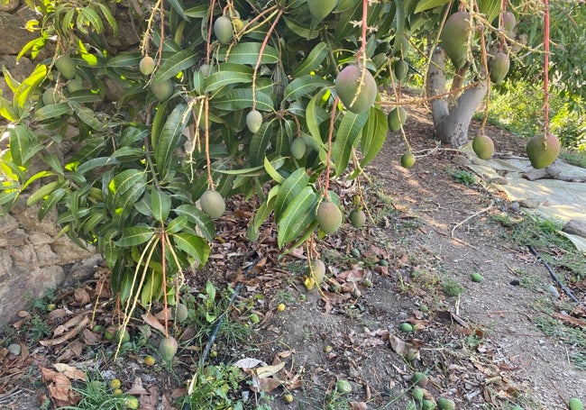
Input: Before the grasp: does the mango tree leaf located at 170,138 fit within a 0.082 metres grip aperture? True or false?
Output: true
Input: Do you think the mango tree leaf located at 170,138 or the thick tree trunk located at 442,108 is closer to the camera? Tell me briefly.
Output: The mango tree leaf, it seems.
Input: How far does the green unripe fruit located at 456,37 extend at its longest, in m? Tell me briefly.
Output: It's about 0.11 metres long.
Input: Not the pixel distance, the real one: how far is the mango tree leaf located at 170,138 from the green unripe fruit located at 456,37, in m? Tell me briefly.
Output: I'd say 0.70 metres.
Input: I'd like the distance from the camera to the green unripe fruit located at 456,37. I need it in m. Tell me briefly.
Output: Its depth is about 1.22 metres.
